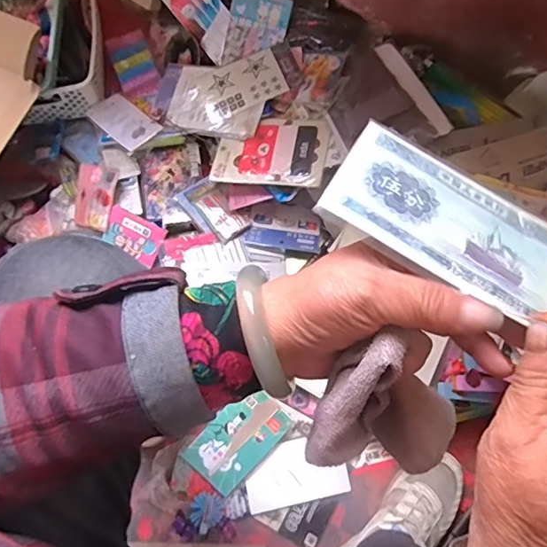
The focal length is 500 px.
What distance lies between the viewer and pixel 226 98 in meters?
0.817

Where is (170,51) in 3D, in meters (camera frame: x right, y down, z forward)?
(-0.183, -0.397, 0.886)

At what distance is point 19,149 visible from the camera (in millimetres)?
893

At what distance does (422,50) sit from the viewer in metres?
0.771

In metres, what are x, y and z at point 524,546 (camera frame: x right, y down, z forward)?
(0.106, 0.115, 0.207)

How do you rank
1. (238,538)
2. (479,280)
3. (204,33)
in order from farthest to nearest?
(204,33) > (238,538) > (479,280)

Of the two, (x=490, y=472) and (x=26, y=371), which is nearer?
(x=490, y=472)

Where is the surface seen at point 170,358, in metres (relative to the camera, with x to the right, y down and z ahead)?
(-0.051, 0.042, 0.254)

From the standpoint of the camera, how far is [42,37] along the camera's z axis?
817 mm

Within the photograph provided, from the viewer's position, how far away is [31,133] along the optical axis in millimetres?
888

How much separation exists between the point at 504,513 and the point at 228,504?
1.932 feet

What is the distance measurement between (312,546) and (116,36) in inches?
36.20

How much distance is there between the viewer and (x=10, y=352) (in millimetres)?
262

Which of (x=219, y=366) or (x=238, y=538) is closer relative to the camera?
(x=219, y=366)

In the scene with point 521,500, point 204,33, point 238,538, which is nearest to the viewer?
point 521,500

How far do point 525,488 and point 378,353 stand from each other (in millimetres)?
80

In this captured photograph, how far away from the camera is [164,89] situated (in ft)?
2.826

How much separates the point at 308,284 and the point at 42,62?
0.790 meters

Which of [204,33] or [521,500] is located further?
[204,33]

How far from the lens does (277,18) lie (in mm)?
801

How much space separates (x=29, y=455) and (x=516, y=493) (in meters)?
0.233

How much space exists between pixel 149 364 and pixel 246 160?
0.570 meters

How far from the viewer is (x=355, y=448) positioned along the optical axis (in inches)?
10.35
